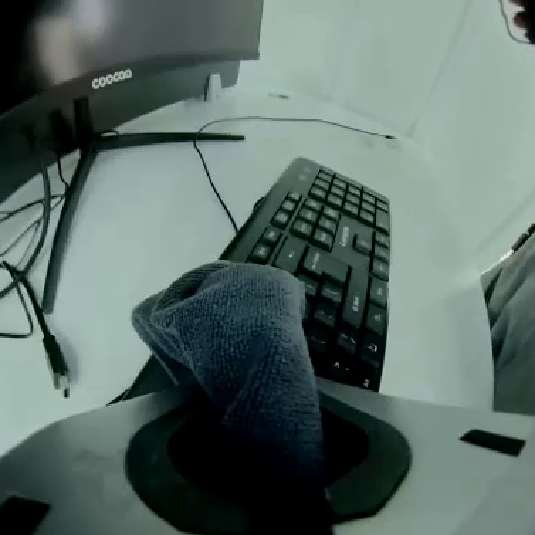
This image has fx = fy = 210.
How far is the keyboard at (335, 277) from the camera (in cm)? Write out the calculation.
True size ~ 13.2 cm
Endpoints: (242, 227), (387, 305)
Size in the image = sqrt((387 - 242)**2 + (305 - 227)**2) = 165 px
Distance = focal length * true size / size in the image = 210 * 13.2 / 165 = 16.8 cm
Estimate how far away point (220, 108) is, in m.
0.38
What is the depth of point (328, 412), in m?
0.06
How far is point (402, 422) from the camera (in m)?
0.05
